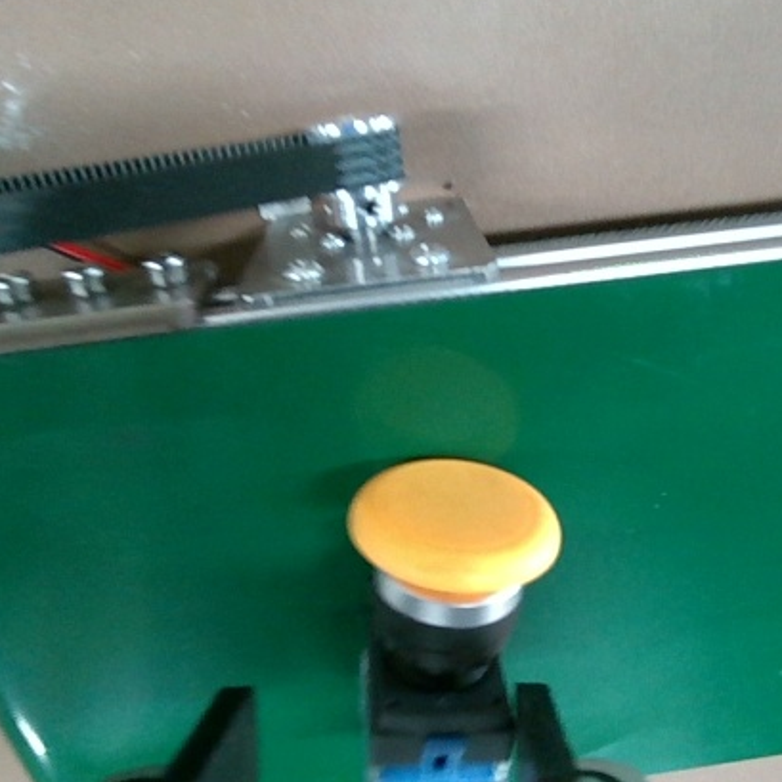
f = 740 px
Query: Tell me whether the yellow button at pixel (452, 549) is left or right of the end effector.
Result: right
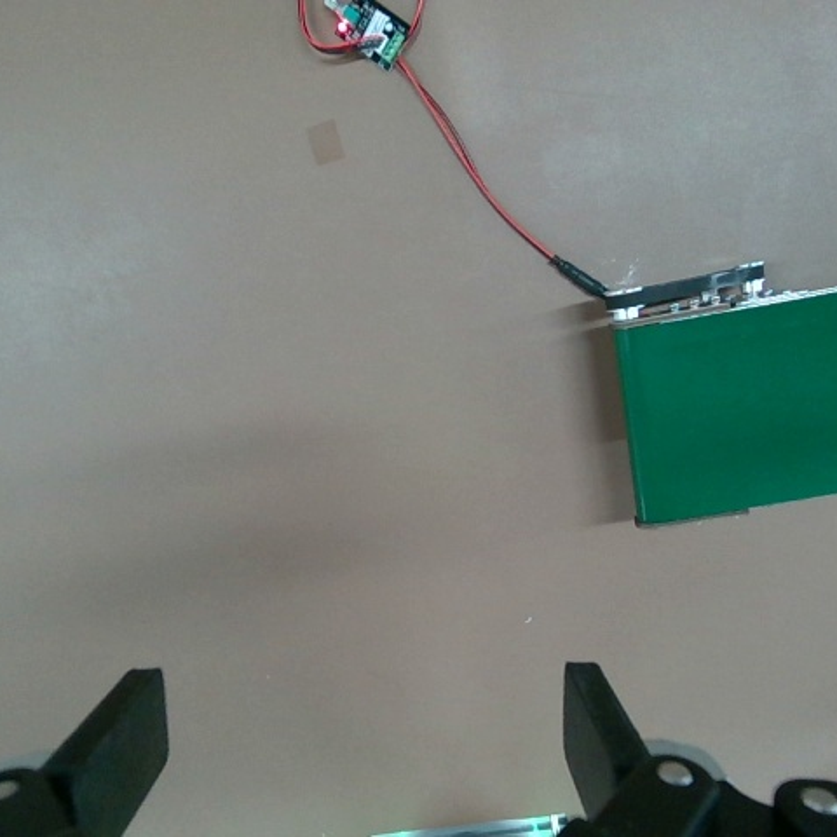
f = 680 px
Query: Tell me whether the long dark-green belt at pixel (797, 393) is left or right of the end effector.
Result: right
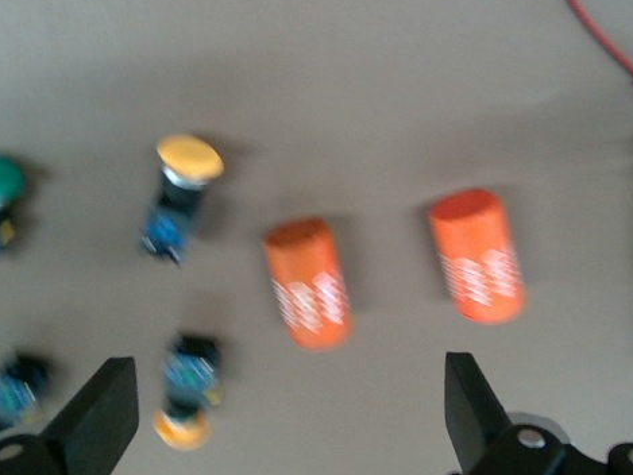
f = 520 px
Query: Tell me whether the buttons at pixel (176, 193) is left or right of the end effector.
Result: left
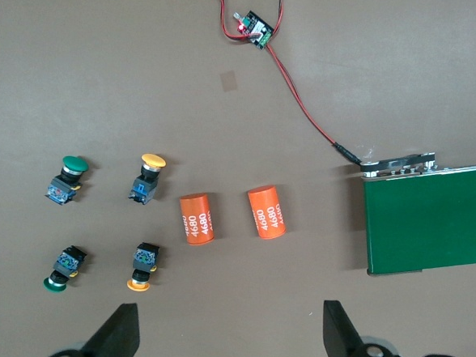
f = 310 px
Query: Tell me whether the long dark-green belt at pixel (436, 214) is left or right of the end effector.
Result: right
